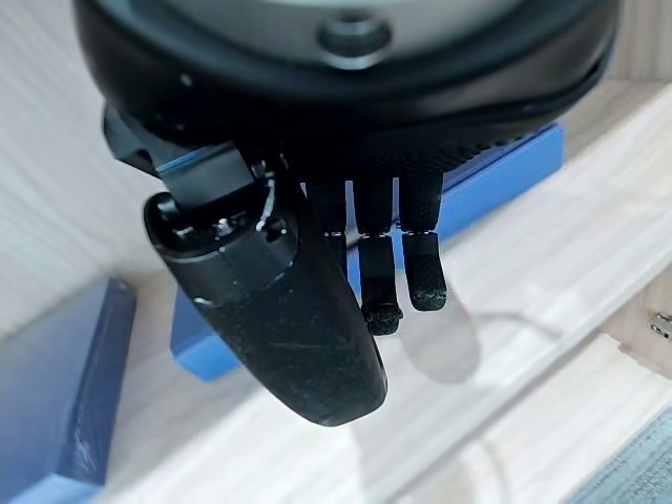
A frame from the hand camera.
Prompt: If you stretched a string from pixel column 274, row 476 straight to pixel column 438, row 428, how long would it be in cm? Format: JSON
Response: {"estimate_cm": 10.1}

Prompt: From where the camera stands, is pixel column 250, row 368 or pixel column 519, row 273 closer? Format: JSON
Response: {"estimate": "pixel column 250, row 368"}

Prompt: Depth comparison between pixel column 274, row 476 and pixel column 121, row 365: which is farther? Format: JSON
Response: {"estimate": "pixel column 121, row 365"}

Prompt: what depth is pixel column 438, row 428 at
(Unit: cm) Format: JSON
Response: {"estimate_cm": 17.0}

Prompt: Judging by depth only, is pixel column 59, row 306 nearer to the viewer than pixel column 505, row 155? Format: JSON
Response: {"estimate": false}

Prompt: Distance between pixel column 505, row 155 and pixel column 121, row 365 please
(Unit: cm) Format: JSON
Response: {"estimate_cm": 37.7}

